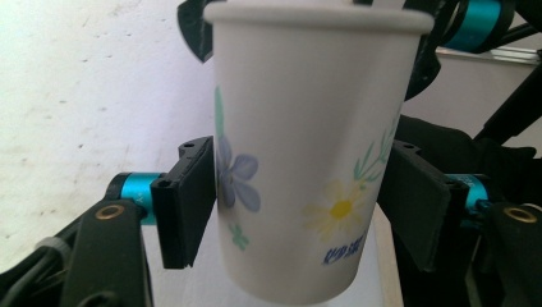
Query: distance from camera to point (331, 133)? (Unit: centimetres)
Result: 5.6 centimetres
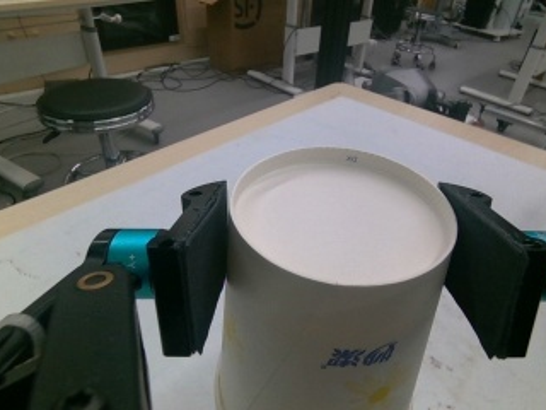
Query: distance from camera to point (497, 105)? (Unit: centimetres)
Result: 235.8 centimetres
